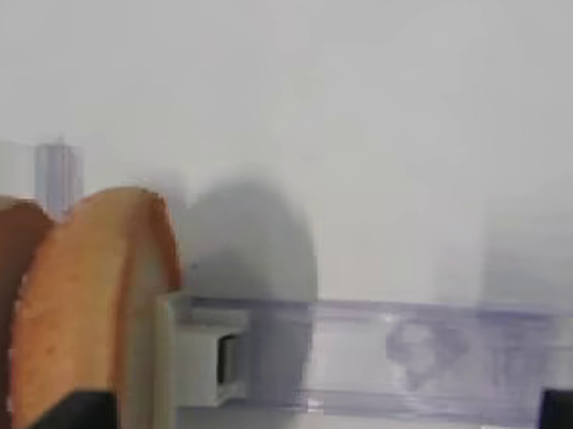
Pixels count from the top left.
Operator: Depth to the bun halves near column 22, row 355, please. Report lengths in meters. Answer in a sentence.
Robot: The camera is 0.211 meters from the bun halves near column 22, row 355.
Operator: Guess how far the surface at column 232, row 112 is from the lens. Report lengths in meters. Answer in a sentence.
Robot: The camera is 0.296 meters from the surface at column 232, row 112.
Operator: What's the depth of the surface at column 367, row 34 in this frame (meters)? Answer in a sentence.
Robot: The camera is 0.285 meters from the surface at column 367, row 34.
